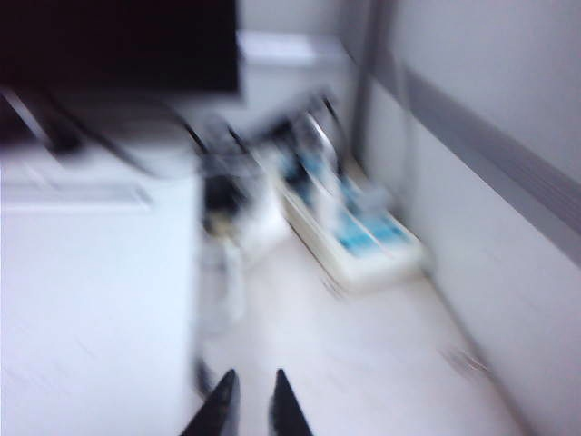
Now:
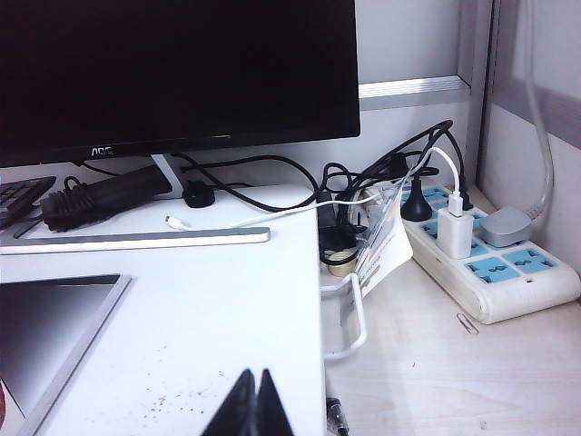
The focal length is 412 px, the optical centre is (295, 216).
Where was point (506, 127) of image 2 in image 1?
[381, 102]
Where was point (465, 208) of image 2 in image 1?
[338, 180]
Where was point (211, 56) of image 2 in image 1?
out of view
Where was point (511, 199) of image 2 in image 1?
[381, 173]
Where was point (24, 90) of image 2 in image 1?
out of view
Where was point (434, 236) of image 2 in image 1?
[310, 206]
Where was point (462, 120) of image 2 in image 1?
[343, 90]
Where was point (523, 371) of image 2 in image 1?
[374, 332]
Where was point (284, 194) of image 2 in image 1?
[164, 154]
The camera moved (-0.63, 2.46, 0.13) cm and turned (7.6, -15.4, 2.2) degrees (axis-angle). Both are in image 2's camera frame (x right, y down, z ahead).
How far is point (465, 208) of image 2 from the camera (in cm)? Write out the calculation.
In image 1: (338, 180)
Lens distortion: small
Without the rotation = (338, 180) rotated by (-7.6, 15.4, -2.2) degrees = (455, 231)
Parallax in y = 231 - 208 = 23 px
Pixels from centre = 231 - 216 = 15 px
Depth = (focal length × move down - pixels from centre × move ahead) / parallax = (412 × 2.46 - 15 × 0.13) / 23 = (1013.52 - 1.95) / 23 = 1011.57 / 23 = 44.0 cm
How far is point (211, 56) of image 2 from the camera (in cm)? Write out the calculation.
In image 1: out of view, so can't triangulate
Estimated depth ≈ 39.6 cm
